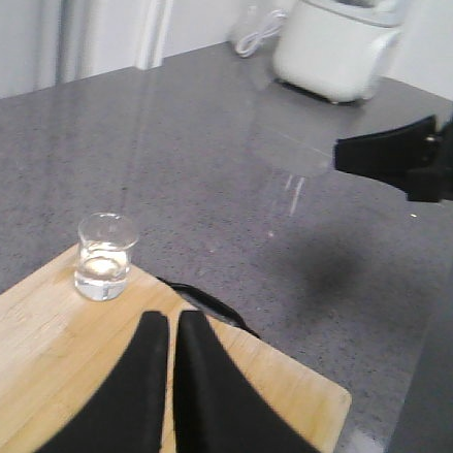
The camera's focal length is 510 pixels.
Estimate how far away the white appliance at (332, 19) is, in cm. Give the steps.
Actual size ≈ 19.8 cm
Edge pixels: (296, 4), (393, 45)
Size in pixels = √((393 − 296)² + (45 − 4)²) = 105 px
Distance = focal length × actual size / size in pixels = 510 × 19.8 / 105 = 96.2 cm
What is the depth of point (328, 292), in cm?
53.5
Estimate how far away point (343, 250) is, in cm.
60.6
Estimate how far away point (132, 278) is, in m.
0.47
